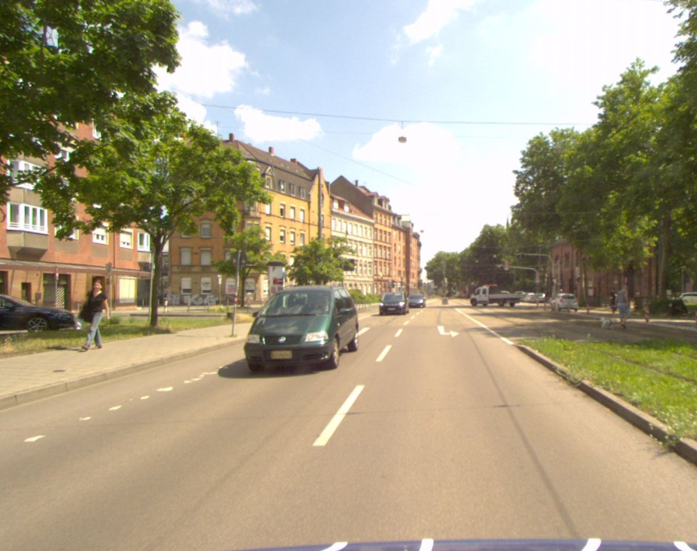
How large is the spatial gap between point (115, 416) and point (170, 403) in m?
0.91

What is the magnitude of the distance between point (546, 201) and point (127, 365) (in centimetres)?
4538

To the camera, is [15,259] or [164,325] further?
[15,259]

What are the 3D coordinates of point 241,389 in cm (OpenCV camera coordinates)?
(-177, 204, 914)

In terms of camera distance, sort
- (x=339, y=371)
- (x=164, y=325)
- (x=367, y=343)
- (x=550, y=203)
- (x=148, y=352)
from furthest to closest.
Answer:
(x=550, y=203), (x=164, y=325), (x=367, y=343), (x=148, y=352), (x=339, y=371)

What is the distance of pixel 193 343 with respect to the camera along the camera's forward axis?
1621 centimetres

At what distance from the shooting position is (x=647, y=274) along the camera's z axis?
210 feet

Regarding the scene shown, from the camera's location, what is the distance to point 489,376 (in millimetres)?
9002

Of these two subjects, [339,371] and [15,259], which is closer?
[339,371]

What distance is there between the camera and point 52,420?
770 cm

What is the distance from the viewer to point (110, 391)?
9.68 m

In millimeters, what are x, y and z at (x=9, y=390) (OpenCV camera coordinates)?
(-5439, 1928, 9157)

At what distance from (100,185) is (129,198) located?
68.1 inches

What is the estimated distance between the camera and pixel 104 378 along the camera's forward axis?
10.3 meters

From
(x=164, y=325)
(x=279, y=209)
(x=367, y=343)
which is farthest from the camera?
(x=279, y=209)

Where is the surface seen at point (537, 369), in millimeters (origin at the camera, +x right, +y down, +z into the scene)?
(3885, 1904, 9399)

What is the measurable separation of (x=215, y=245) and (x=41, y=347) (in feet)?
166

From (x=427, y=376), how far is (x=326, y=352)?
198cm

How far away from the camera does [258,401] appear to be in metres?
8.08

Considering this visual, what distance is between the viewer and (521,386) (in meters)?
7.99

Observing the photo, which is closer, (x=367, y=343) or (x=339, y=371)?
(x=339, y=371)

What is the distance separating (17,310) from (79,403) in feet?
37.9

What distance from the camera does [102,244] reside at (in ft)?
139
